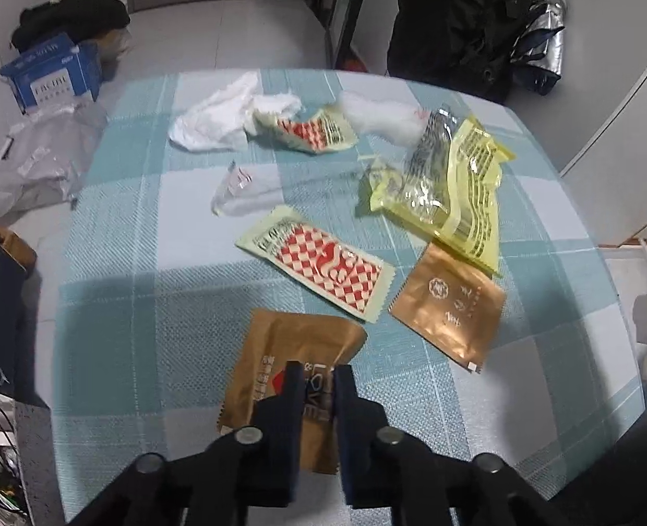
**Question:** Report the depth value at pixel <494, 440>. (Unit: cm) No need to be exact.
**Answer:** Estimated at 14 centimeters.

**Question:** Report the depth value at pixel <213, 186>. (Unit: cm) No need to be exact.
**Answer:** Estimated at 18 centimeters.

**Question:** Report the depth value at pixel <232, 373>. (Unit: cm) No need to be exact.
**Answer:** Estimated at 13 centimeters.

